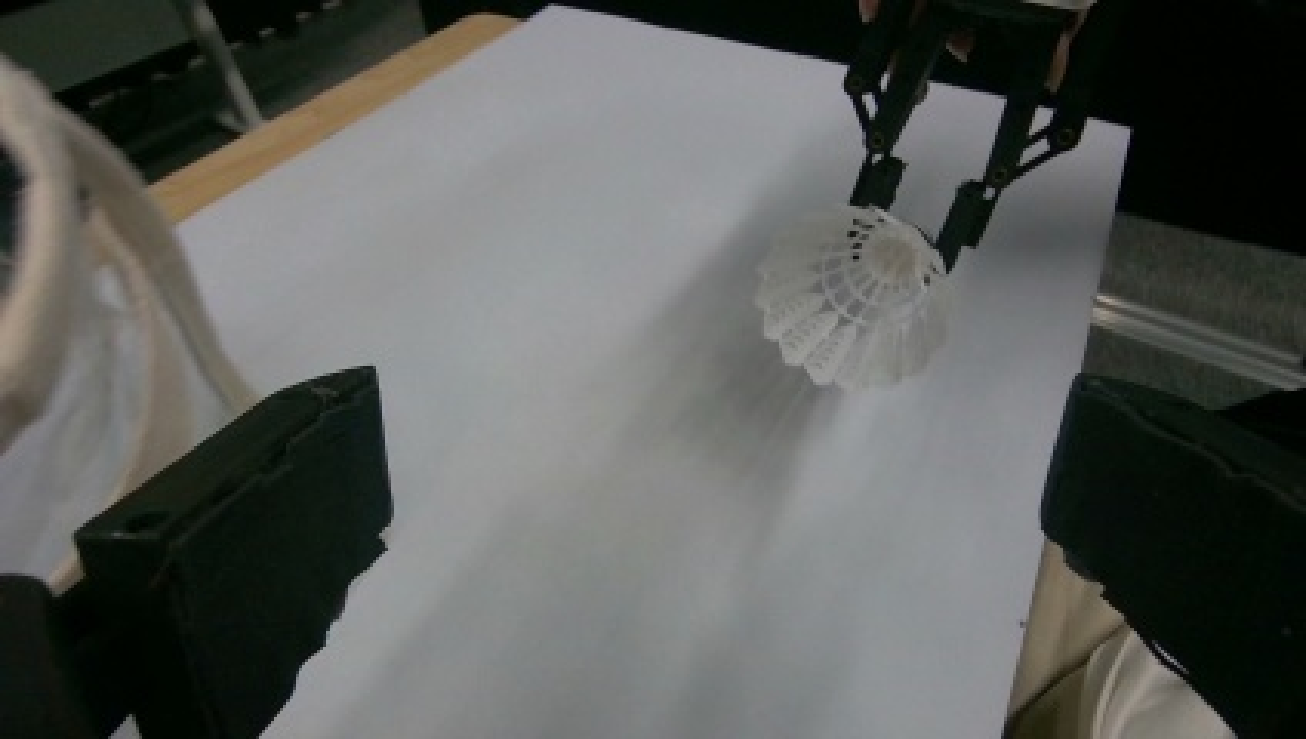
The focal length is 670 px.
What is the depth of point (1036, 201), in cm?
41.6
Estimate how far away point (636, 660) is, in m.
0.235
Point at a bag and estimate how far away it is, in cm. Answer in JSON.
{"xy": [75, 294], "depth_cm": 10.5}
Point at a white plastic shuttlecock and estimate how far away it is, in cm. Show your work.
Position in the image: (851, 290)
Edges: (756, 298), (940, 298)
Size in the image = 940 - 756 = 184 px
Real size ≈ 6.3 cm
Distance = focal length × real size / size in the image = 670 × 6.3 / 184 = 22.9 cm
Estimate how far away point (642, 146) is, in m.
0.461
